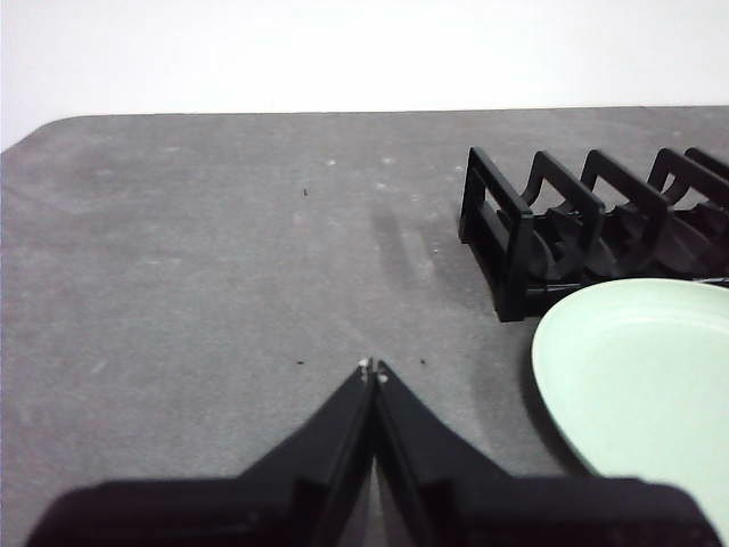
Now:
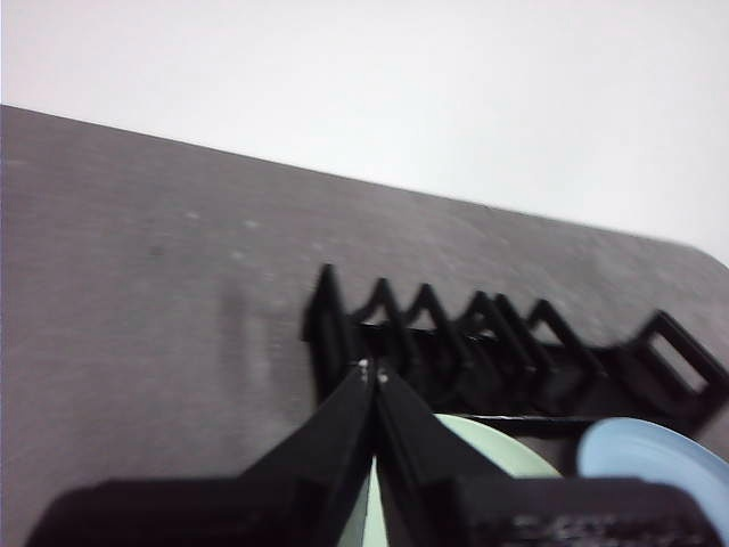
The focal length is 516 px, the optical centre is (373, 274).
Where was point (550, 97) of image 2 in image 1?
out of view
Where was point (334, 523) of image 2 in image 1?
on the gripper
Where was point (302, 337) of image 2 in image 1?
[461, 239]
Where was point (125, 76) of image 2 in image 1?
[251, 59]
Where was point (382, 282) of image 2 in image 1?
[541, 154]
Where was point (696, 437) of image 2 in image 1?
out of view
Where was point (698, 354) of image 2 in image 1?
out of view
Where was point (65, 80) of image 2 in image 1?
[201, 76]
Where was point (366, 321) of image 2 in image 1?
[530, 208]
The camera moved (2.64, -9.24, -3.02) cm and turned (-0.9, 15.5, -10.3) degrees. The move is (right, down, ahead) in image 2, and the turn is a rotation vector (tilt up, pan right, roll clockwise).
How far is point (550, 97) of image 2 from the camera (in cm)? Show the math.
In image 1: out of view, so can't triangulate
Depth ~ 84.4 cm
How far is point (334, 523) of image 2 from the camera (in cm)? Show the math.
In image 1: it moves with the camera, so can't triangulate
Depth ~ 7.7 cm
